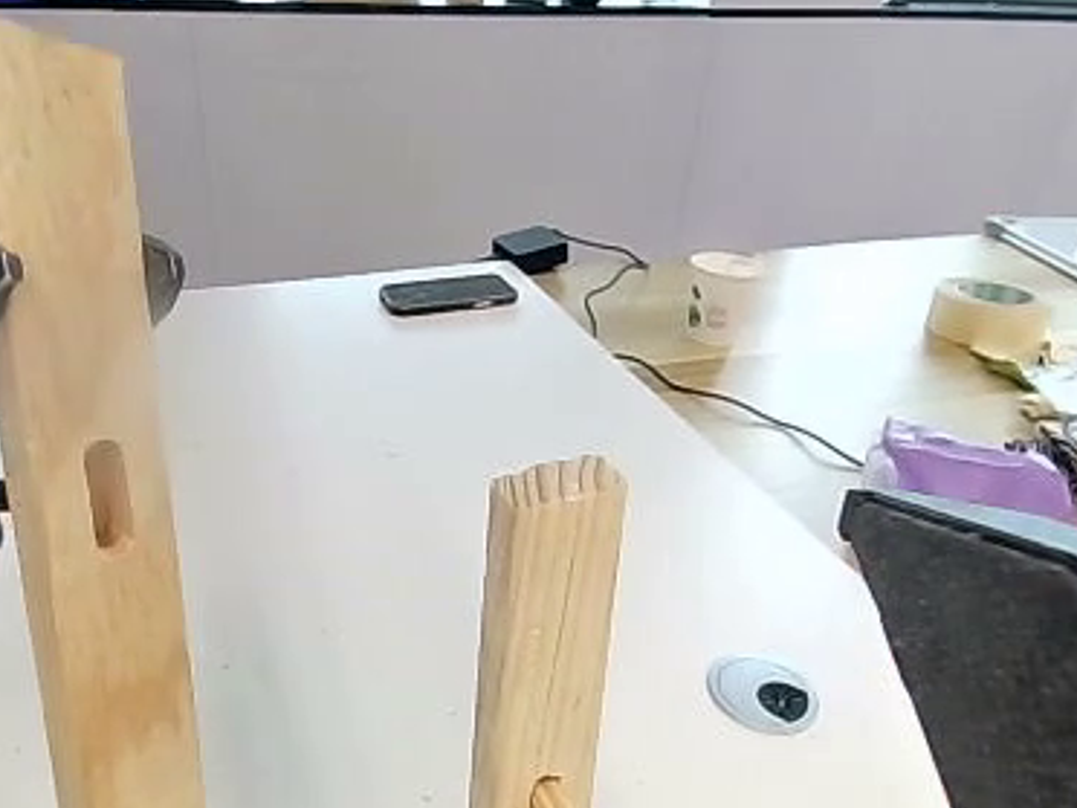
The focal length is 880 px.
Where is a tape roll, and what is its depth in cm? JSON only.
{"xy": [991, 317], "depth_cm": 98.1}
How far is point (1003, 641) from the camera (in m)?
0.073
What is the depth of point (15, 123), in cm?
19.5
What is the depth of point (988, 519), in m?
0.080
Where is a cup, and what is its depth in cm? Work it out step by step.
Location: (722, 293)
Endpoints: (717, 349), (728, 254)
Size in pixels = √((728 − 717)² + (349 − 254)²) = 96 px
Real size ≈ 10.7 cm
Depth = focal length × real size / size in pixels = 880 × 10.7 / 96 = 98.1 cm
